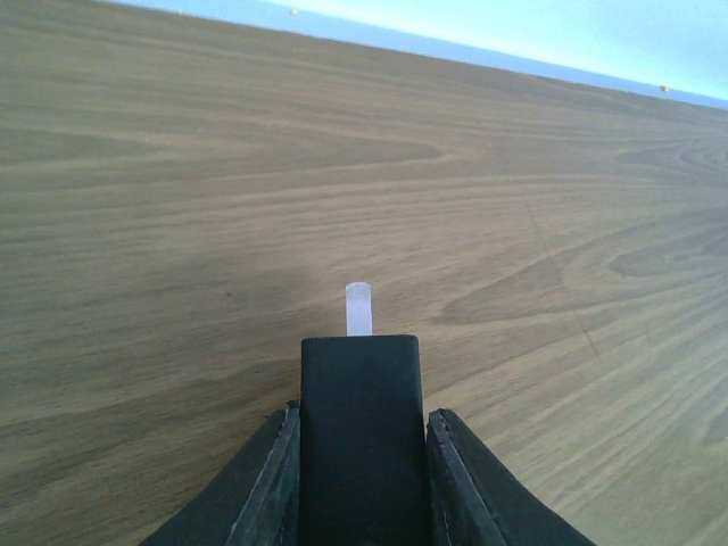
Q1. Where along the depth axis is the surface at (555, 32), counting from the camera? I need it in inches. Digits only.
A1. 10.7

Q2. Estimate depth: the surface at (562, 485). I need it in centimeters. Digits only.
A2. 15.9

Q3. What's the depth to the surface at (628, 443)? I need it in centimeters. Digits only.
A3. 18.4

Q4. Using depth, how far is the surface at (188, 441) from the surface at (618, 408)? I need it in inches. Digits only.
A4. 6.8

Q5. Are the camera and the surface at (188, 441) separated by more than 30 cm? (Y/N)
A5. N

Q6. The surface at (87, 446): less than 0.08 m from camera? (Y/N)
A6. N

